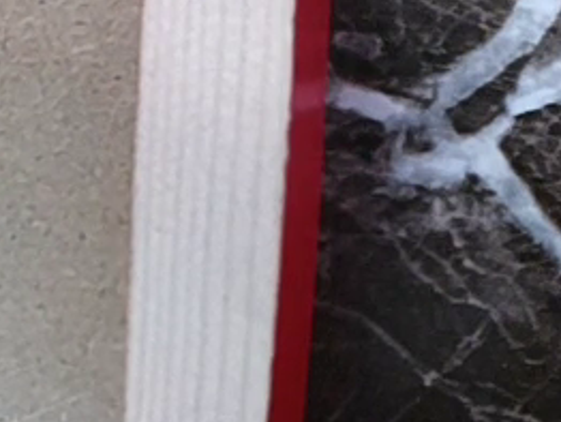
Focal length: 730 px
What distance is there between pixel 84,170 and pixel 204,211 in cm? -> Roughly 2cm.
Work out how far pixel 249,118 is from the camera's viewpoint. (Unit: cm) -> Roughly 7cm.
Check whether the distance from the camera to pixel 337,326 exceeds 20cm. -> Nope.
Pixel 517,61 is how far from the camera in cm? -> Roughly 8cm.
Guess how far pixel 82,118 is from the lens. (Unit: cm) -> Roughly 8cm.
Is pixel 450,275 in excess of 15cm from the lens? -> Nope.
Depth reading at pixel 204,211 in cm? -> Roughly 7cm.
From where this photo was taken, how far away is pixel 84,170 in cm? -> Roughly 9cm.
